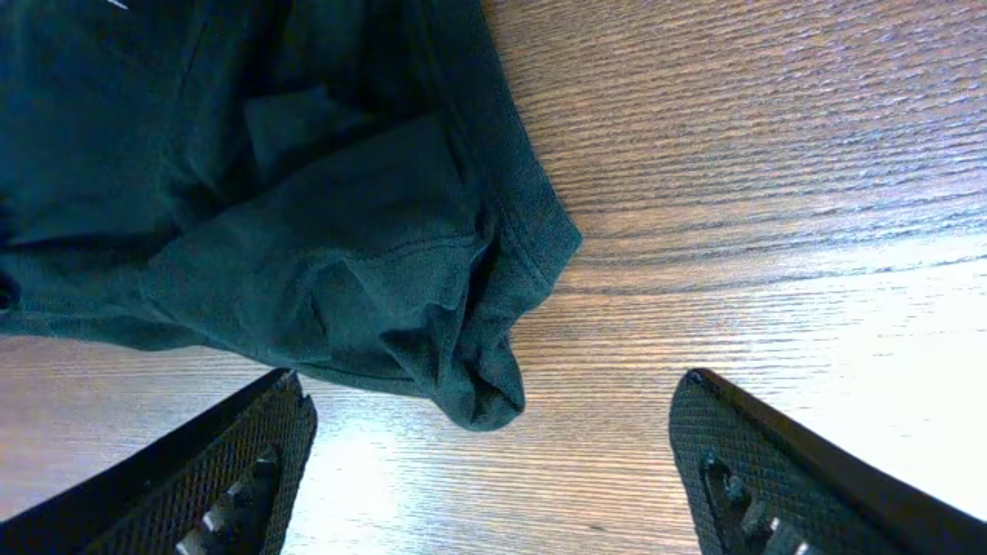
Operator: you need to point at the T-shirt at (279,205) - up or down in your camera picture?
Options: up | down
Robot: up
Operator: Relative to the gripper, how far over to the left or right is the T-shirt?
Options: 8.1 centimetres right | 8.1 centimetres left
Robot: 8.1 centimetres left
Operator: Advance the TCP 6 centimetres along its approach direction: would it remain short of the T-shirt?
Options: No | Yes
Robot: Yes
